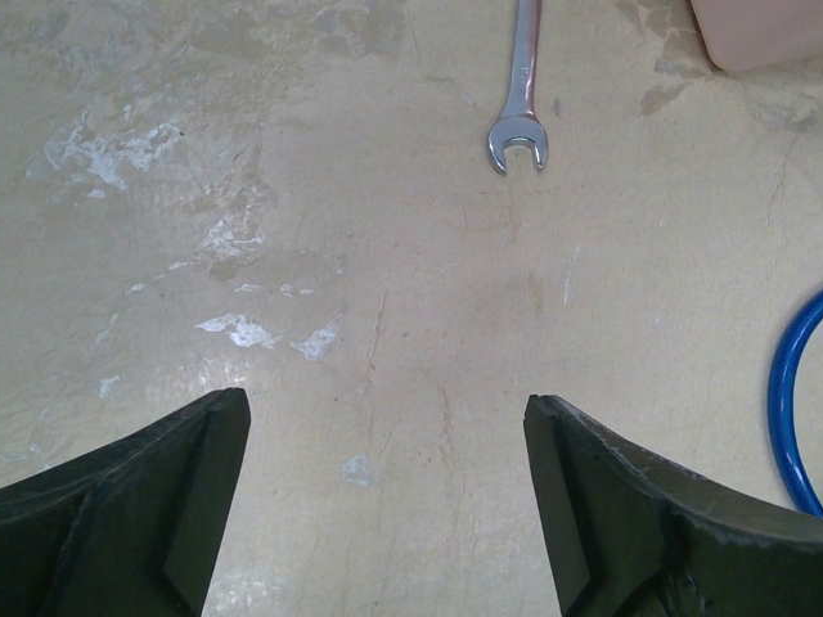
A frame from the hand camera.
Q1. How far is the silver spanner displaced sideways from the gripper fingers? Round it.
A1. Right 7 cm.

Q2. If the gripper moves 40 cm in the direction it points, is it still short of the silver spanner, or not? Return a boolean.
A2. False

